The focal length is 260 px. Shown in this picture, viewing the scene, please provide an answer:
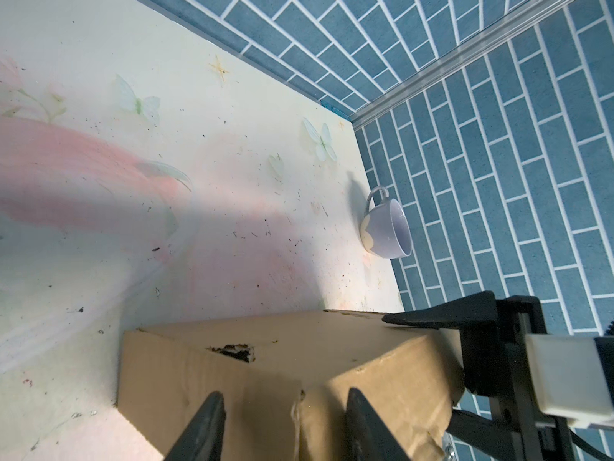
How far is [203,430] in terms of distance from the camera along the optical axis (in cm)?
6.7

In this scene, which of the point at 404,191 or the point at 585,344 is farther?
the point at 404,191

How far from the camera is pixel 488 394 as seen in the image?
0.681 ft

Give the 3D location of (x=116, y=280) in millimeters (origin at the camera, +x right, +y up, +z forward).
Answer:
(-149, -36, 185)

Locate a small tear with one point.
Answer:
(233, 351)

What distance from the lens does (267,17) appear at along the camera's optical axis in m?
0.398

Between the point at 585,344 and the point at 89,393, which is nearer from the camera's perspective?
the point at 585,344

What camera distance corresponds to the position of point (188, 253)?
240 millimetres

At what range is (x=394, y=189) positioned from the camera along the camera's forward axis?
76.9cm

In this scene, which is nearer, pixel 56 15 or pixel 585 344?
pixel 585 344

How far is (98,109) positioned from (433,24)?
593 millimetres

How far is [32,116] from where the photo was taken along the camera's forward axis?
17.4 cm

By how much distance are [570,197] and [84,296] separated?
0.810 meters

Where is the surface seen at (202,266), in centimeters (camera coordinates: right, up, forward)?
(-10.7, -3.5, 24.9)

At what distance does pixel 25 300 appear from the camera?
0.142 meters

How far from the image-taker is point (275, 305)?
31.7 cm

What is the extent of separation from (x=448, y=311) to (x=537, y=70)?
645mm

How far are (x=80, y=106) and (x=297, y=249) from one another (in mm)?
280
